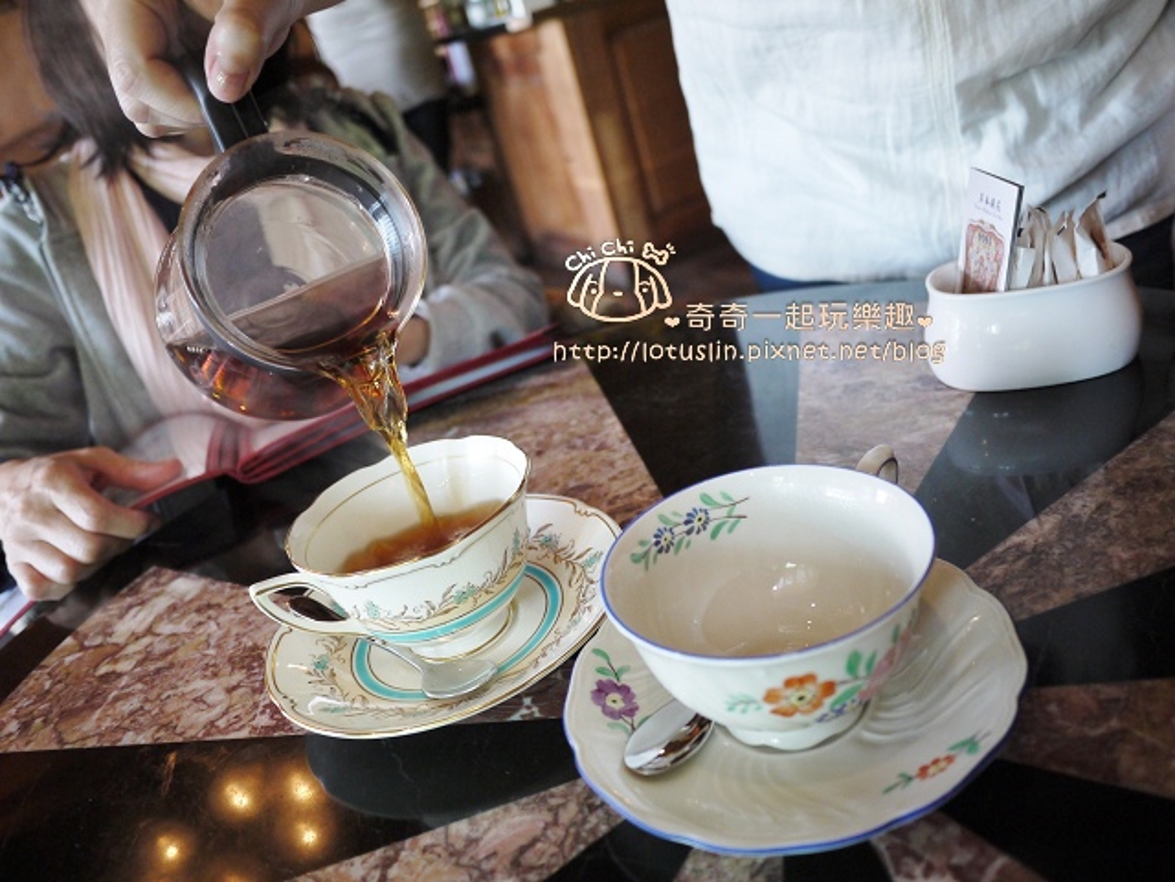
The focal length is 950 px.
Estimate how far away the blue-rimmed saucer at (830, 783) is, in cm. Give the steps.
Opposite edges: (572, 752), (1027, 672)
Real size ≈ 15.1 cm
Size in pixels = √((1027 − 572)² + (752 − 672)²) = 462 px
Depth = focal length × real size / size in pixels = 950 × 15.1 / 462 = 31.0 cm
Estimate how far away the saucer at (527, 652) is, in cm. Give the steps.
Opposite edges: (279, 711), (619, 529)
Real size ≈ 15.7 cm
Size in pixels = √((619 − 279)² + (711 − 529)²) = 386 px
Depth = focal length × real size / size in pixels = 950 × 15.7 / 386 = 38.6 cm
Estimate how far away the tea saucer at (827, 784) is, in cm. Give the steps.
Opposite edges: (574, 761), (1025, 679)
Real size ≈ 14.9 cm
Size in pixels = √((1025 − 574)² + (761 − 679)²) = 458 px
Depth = focal length × real size / size in pixels = 950 × 14.9 / 458 = 30.9 cm
